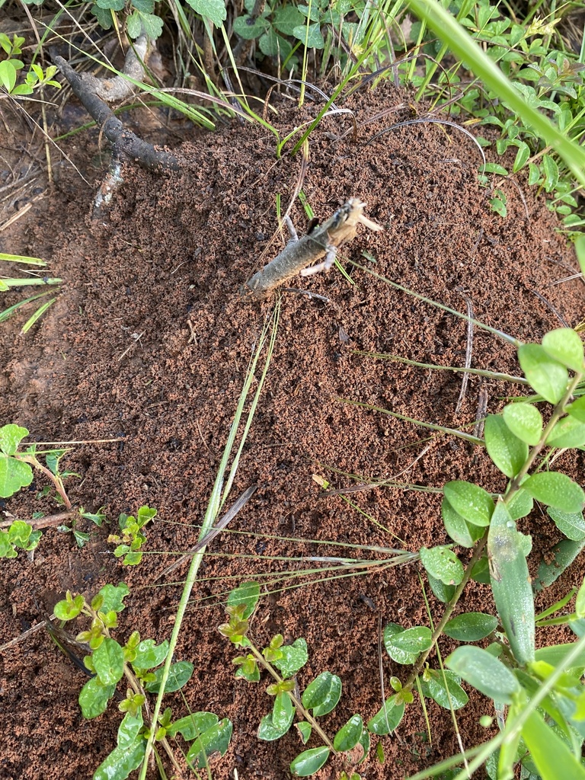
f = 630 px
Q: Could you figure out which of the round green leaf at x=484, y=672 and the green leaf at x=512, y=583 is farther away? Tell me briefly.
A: The green leaf is deeper.
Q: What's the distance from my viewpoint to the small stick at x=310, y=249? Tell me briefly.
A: It's 32.3cm away.
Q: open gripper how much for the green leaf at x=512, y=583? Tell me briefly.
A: The green leaf at x=512, y=583: about 1.8cm.
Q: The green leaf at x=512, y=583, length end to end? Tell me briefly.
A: Estimated 7.8cm.
